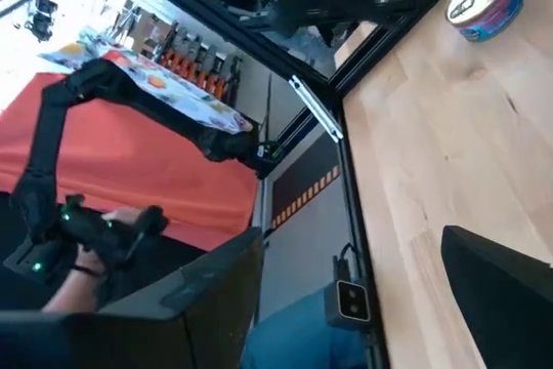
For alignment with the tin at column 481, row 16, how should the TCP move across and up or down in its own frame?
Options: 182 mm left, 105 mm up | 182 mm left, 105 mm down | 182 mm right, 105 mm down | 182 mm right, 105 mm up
182 mm right, 105 mm up
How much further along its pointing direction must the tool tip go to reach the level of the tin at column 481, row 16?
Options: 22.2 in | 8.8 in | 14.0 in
14.0 in
